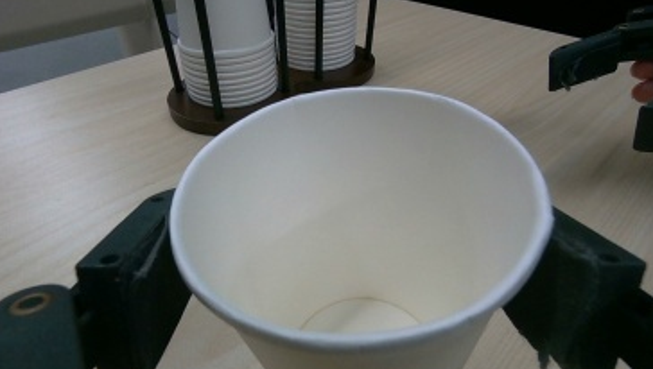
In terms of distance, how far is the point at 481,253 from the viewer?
85 mm

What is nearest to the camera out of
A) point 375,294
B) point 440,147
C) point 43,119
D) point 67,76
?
point 440,147

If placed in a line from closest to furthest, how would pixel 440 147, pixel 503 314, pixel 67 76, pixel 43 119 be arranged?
pixel 440 147 < pixel 503 314 < pixel 43 119 < pixel 67 76

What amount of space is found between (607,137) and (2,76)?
234.1cm

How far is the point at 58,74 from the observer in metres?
1.764

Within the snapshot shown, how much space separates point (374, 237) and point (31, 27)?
1.669 meters

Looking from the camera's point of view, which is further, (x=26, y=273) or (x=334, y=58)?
(x=334, y=58)

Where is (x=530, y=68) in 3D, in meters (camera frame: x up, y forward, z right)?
(0.119, 0.405, 0.208)

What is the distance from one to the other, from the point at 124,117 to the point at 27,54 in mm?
2258

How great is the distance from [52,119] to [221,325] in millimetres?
253

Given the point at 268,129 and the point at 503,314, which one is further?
the point at 503,314

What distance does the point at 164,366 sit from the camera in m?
0.157

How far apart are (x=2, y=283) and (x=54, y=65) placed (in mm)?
2137

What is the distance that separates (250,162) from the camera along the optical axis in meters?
0.091

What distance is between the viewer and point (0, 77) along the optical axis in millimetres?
1746

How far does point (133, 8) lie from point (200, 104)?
1504 millimetres

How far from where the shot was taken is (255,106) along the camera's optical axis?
30.2cm

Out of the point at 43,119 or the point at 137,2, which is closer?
the point at 43,119

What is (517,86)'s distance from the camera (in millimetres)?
370

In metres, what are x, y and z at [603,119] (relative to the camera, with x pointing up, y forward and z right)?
(0.054, 0.327, 0.227)

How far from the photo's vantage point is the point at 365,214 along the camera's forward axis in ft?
0.361

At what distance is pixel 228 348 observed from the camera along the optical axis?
16.4 centimetres

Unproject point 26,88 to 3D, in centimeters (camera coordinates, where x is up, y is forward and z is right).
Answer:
(9.1, 35.0, -28.3)
